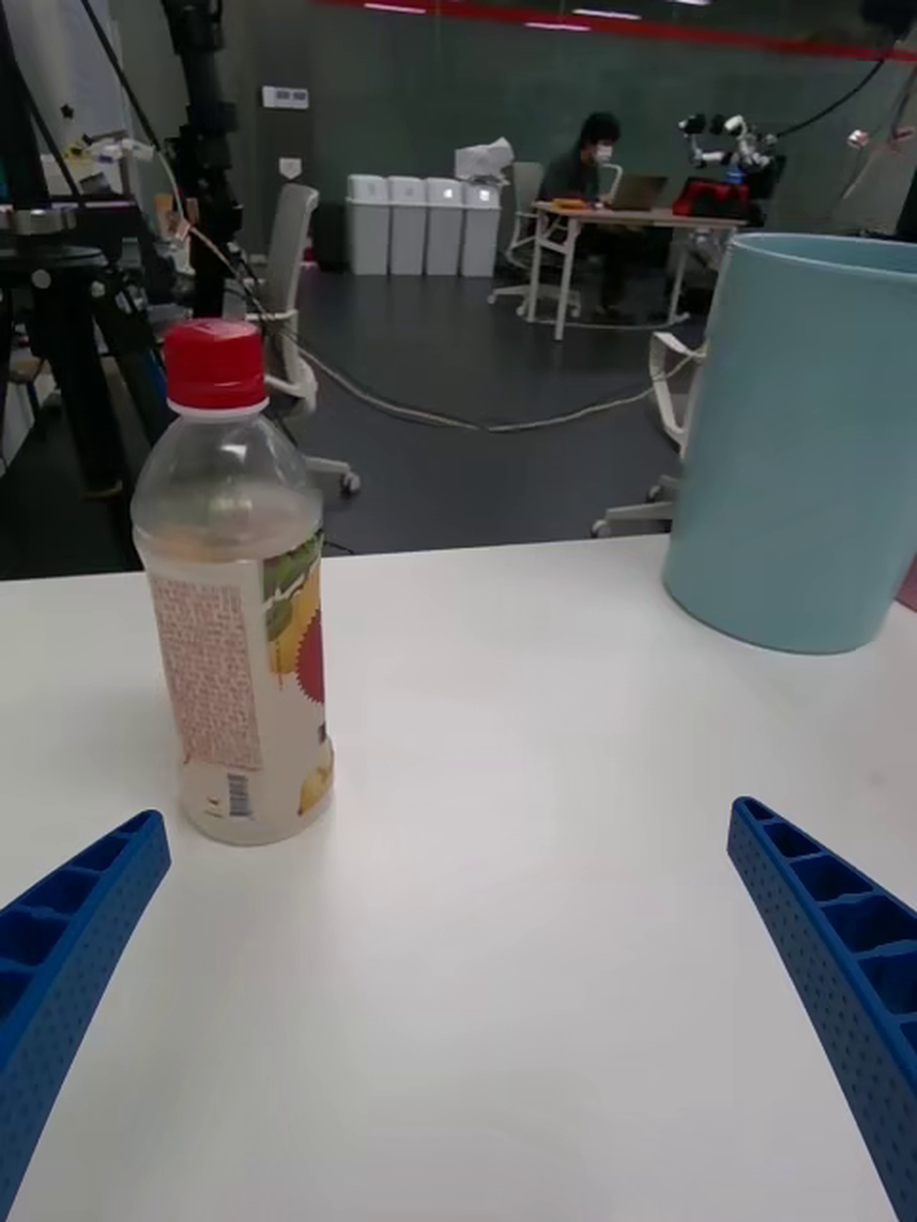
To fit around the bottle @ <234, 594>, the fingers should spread 6.0 centimeters.
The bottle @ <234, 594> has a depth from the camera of 25.6 centimeters.
